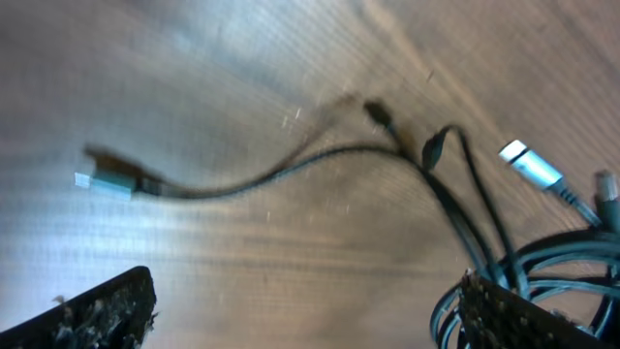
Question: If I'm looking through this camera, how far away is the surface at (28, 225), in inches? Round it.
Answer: Somewhere near 7 inches.

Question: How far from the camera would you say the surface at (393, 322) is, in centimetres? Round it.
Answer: The camera is 38 centimetres from the surface at (393, 322).

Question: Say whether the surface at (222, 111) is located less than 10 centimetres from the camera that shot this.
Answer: no

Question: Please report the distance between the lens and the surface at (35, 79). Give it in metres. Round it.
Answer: That's 0.15 metres.

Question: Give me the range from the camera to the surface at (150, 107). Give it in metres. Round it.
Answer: The surface at (150, 107) sits about 0.17 metres away.

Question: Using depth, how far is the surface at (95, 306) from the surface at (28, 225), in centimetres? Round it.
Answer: Around 15 centimetres, point to point.

